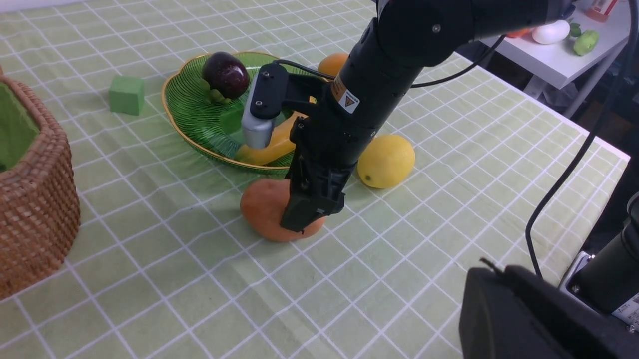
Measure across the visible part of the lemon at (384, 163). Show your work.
Real size ≈ 7.7 cm
Opposite edges: (370, 186), (403, 137)
Apparent size = sqrt((403 - 370)^2 + (186 - 137)^2) = 59 px
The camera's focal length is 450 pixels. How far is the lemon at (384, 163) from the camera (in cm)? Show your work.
Depth = focal length * real size / apparent size = 450 * 7.7 / 59 = 58.7 cm
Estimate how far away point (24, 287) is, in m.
0.394
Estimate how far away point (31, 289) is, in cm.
39.6
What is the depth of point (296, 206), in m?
0.408
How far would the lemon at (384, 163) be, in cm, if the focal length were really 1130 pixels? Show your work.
Depth = focal length * real size / apparent size = 1130 * 7.7 / 59 = 147.5 cm
